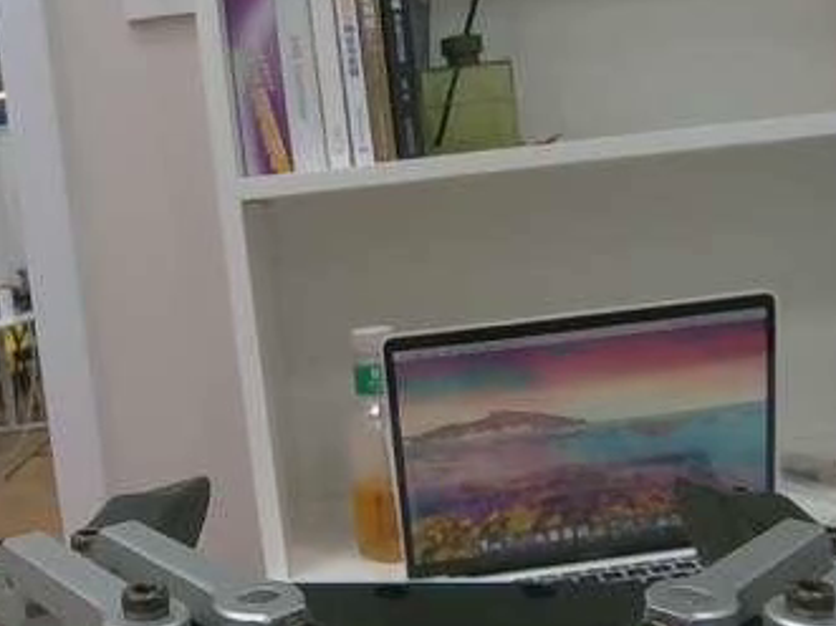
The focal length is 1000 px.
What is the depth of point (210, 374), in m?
1.083
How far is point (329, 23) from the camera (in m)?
0.874
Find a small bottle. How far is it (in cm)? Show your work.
Position in the image: (364, 442)
Opposite edges: (367, 329), (377, 558)
Span in the image = sqrt((377 - 367)**2 + (558 - 329)**2) = 229 px
Physical span ~ 20.2 cm
Depth = focal length * physical span / span in the image = 1000 * 20.2 / 229 = 88.2 cm
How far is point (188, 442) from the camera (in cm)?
108.7
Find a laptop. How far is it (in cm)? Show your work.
Position in the image: (549, 432)
Opposite edges: (397, 472), (773, 429)
Span in the image = sqrt((773 - 397)**2 + (472 - 429)**2) = 378 px
Physical span ~ 29.7 cm
Depth = focal length * physical span / span in the image = 1000 * 29.7 / 378 = 78.6 cm
